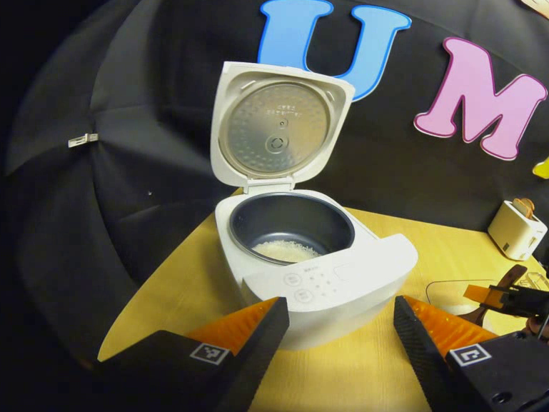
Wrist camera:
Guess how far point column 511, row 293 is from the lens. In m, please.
Looks like 0.158 meters.

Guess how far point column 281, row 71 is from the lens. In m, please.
Looks like 0.295 meters.

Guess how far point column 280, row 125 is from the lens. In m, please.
Looks like 0.379 meters.

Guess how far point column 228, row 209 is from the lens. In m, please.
Looks like 0.387 meters.

